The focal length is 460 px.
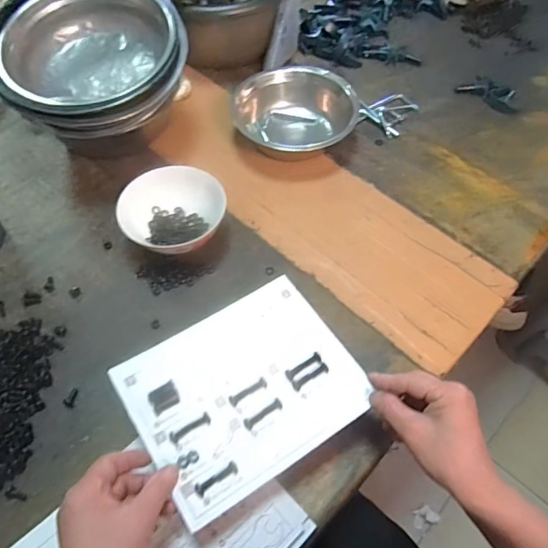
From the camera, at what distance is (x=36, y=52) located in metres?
0.60

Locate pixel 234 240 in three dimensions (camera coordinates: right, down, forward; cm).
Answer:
(-5.2, -4.3, 60.8)

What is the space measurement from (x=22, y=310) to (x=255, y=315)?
296 millimetres

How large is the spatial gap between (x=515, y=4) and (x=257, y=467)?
96.5cm

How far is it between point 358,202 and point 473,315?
0.21 m

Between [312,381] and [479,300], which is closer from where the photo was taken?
[312,381]

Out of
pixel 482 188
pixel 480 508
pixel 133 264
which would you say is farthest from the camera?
pixel 482 188

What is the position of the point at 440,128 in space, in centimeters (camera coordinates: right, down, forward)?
(25.8, -22.4, 71.9)

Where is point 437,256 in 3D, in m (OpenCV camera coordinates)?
(0.212, -0.022, 0.597)

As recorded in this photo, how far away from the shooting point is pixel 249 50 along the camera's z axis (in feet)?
2.53

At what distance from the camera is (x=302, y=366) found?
45.1cm

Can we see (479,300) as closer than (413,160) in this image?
Yes

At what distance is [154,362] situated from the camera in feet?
1.50

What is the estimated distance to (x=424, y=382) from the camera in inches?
15.85

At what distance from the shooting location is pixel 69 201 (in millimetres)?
648

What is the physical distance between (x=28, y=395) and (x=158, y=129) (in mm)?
422

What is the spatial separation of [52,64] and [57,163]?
132 millimetres

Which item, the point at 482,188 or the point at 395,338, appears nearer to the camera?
the point at 395,338

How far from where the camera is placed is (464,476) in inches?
14.21

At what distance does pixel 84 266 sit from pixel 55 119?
0.18m

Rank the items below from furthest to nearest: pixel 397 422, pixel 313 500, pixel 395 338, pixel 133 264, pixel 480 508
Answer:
1. pixel 133 264
2. pixel 395 338
3. pixel 313 500
4. pixel 397 422
5. pixel 480 508

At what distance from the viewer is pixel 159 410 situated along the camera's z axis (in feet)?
1.41

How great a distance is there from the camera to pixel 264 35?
765 millimetres
